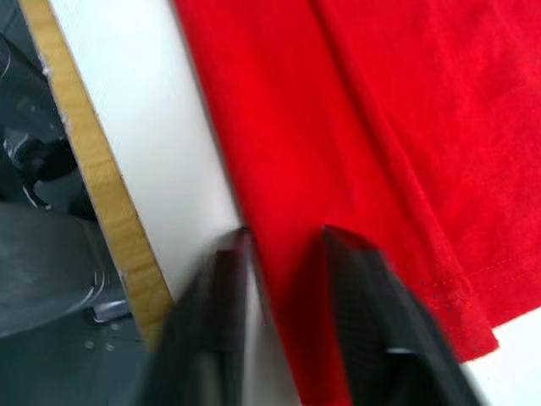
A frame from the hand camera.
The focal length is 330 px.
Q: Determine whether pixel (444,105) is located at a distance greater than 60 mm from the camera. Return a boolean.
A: true
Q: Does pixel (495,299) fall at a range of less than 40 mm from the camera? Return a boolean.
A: false
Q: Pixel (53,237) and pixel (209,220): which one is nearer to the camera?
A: pixel (209,220)
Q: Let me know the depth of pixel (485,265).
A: 102 mm
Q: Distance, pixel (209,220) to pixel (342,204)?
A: 42 mm
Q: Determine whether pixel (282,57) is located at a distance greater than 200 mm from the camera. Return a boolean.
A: false
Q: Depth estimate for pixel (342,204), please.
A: 103 mm
